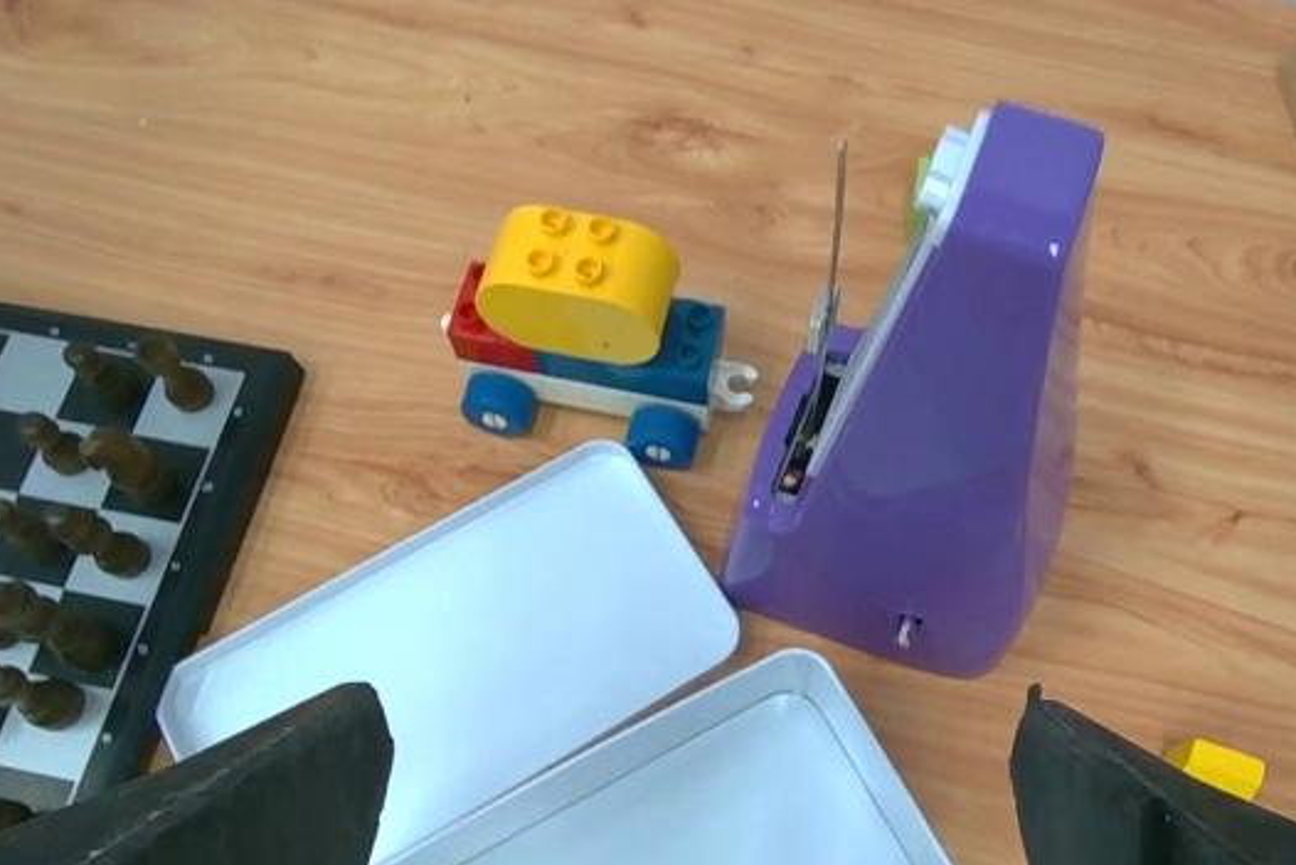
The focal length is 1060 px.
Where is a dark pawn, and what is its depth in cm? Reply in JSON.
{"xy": [186, 388], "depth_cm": 38.9}
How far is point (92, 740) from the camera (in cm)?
35.2
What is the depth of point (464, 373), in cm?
42.1
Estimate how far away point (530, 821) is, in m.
0.357
